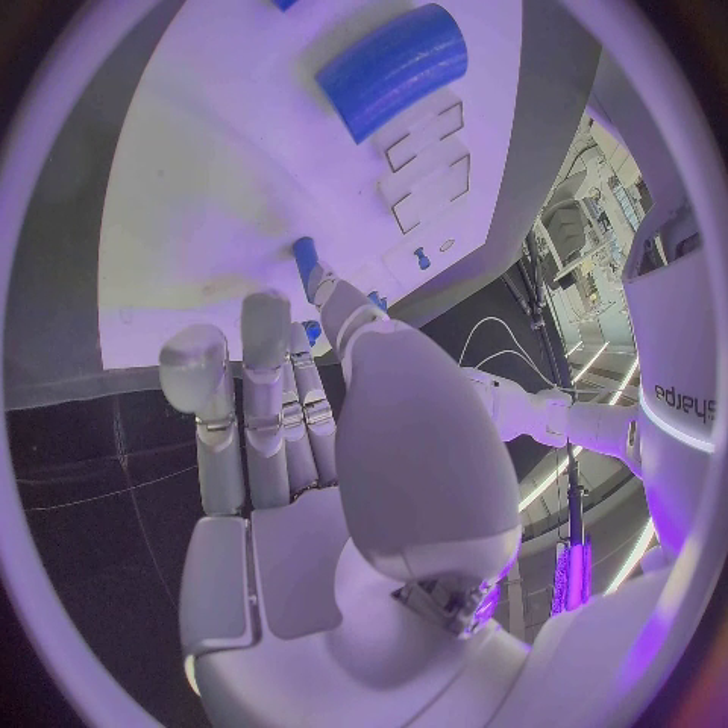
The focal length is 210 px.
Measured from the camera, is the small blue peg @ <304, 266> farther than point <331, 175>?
Yes
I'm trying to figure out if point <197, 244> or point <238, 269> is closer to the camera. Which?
point <197, 244>
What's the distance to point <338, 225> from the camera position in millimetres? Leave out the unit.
151
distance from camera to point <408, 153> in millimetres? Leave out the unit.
104
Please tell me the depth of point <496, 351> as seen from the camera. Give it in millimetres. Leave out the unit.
661
